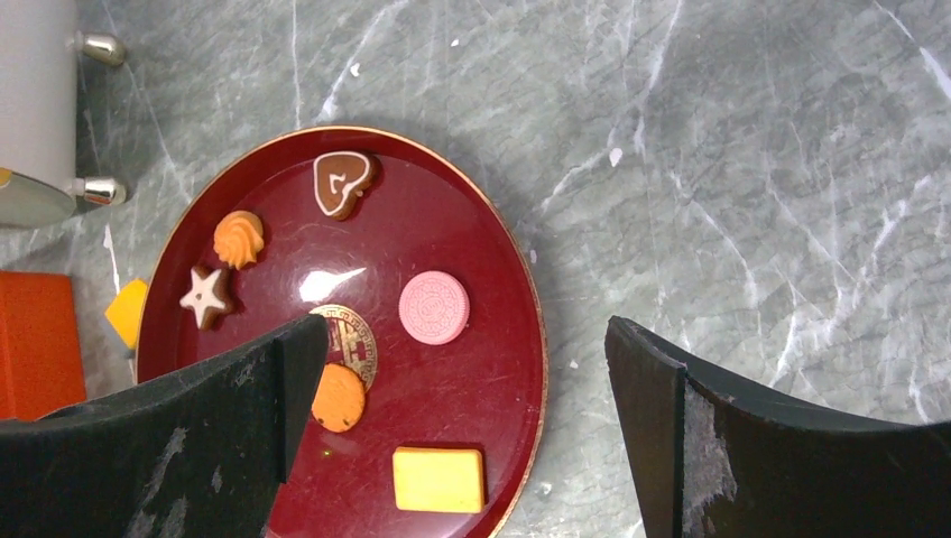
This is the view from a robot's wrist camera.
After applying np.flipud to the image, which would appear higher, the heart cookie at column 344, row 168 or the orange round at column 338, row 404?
The orange round
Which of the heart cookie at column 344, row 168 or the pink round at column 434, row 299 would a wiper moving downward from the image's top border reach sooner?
The heart cookie
